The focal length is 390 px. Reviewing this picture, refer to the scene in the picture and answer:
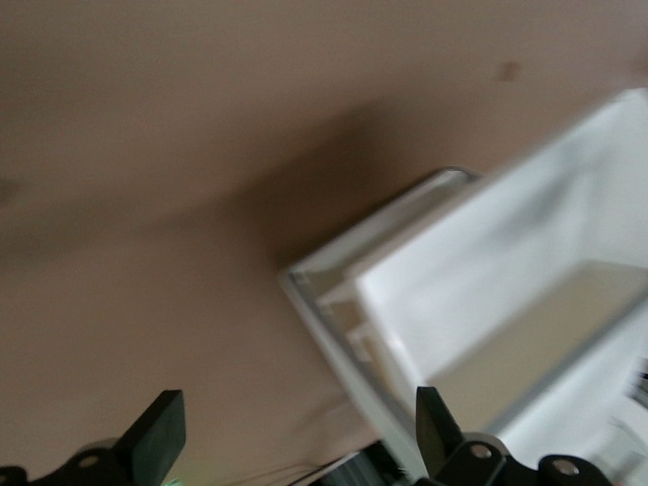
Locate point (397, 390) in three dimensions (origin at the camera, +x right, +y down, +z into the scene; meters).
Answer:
(0.062, 0.125, 0.343)

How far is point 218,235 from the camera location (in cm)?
41.6

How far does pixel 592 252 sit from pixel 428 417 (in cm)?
39.1

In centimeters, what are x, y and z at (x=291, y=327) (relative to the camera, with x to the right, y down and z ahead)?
(-5.0, 11.0, 54.2)

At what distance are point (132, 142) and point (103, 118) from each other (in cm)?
2.7

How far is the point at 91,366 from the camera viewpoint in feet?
1.345

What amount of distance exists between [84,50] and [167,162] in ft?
0.335

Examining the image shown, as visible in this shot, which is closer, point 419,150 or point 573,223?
point 573,223

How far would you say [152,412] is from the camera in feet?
0.424

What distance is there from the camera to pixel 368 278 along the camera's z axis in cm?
30.8

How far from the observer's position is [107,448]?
0.111 metres

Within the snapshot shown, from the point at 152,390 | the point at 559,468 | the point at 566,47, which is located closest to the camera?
the point at 559,468

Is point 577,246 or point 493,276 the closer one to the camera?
point 493,276

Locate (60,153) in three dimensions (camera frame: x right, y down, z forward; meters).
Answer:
(-0.211, -0.074, 0.307)

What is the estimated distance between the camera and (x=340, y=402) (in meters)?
0.704

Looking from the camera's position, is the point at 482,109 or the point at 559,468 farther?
the point at 482,109

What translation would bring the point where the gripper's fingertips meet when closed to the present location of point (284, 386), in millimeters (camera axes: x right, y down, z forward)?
(-55, 149, 432)

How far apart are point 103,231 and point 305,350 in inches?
13.04

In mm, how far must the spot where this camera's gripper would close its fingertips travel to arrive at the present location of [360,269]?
153

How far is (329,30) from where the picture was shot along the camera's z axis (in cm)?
37.4

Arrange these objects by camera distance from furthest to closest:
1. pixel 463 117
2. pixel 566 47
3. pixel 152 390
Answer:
pixel 566 47, pixel 463 117, pixel 152 390

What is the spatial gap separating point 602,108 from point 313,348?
45.5 centimetres

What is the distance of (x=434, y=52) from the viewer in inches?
17.62

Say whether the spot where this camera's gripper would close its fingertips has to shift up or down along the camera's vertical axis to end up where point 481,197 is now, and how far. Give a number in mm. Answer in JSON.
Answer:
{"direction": "up", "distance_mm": 103}

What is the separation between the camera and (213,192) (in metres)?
0.391

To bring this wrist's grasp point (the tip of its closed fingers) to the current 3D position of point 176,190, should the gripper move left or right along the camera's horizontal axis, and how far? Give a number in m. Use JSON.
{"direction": "left", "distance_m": 0.132}

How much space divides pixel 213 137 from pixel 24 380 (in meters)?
0.299
